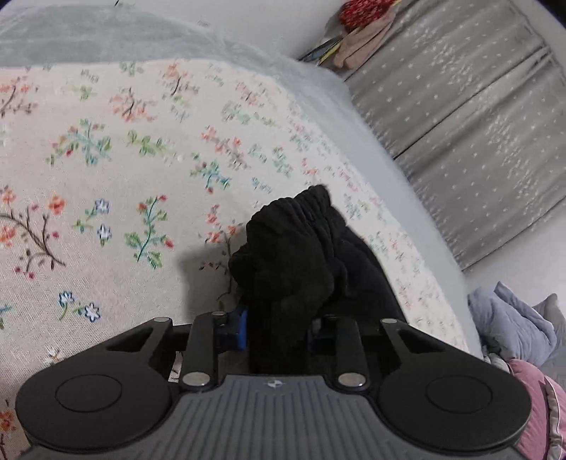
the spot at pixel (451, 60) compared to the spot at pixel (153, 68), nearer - The spot at pixel (153, 68)
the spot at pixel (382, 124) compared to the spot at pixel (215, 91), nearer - The spot at pixel (215, 91)
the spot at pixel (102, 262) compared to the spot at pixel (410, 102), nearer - The spot at pixel (102, 262)
